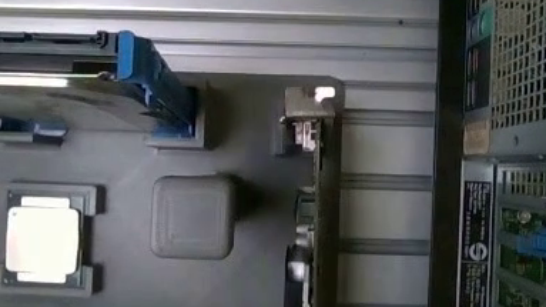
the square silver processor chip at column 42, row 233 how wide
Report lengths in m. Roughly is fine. Roughly 0.04 metres.
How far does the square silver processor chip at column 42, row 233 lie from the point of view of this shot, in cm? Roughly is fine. Roughly 33 centimetres.
